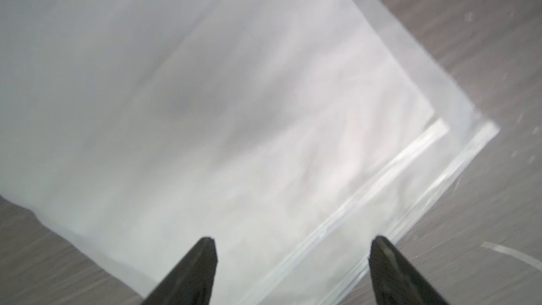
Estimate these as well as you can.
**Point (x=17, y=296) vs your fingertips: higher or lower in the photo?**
lower

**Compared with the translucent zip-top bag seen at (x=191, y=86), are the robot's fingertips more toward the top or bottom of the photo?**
bottom

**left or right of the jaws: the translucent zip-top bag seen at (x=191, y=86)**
left

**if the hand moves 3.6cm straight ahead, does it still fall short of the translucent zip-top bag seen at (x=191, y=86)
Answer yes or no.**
yes

